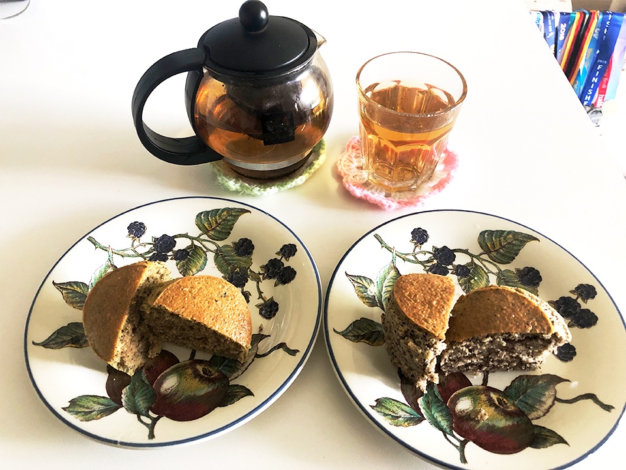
- check: width of the pink crocheted coaster at (380,194) < 18 centimeters?
- yes
- i need the depth for the slice of cake at (501,331)
Round it.
- It's about 45 centimeters away.
- depth from camera for the pink crocheted coaster at (380,194)
Round it.
- 57 centimeters.
